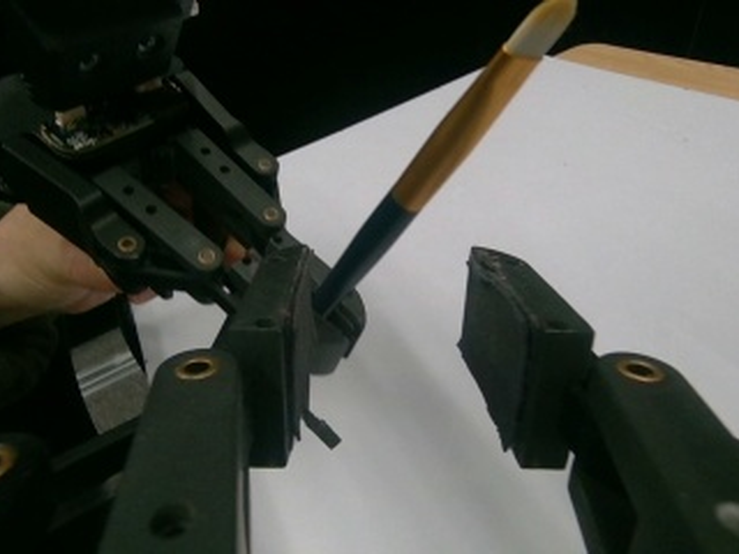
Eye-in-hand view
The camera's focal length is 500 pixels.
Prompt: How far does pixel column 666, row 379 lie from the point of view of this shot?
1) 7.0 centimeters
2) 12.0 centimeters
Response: 1

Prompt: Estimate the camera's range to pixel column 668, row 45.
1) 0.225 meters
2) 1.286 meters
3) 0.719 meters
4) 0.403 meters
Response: 2

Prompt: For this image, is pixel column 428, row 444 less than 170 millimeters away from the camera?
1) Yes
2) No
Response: 2

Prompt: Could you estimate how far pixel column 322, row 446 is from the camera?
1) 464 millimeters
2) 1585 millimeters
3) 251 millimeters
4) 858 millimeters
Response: 3

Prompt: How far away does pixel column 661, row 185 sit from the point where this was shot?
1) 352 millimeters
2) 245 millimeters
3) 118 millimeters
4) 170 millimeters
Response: 1

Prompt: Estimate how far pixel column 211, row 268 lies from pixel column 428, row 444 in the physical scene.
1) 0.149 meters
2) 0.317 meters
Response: 1

